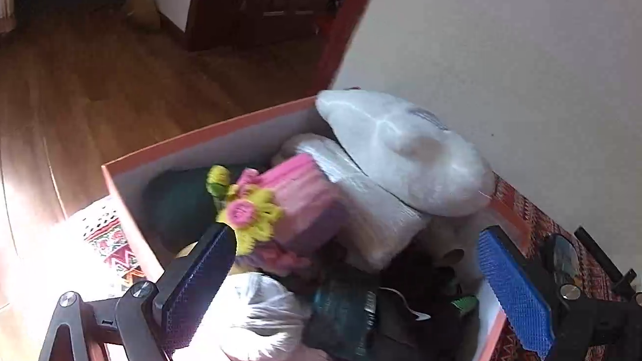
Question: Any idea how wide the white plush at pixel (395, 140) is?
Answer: Approximately 3.0 in

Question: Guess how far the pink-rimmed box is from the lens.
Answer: Approximately 7.2 in

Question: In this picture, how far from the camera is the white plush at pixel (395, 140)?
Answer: Approximately 9.4 in

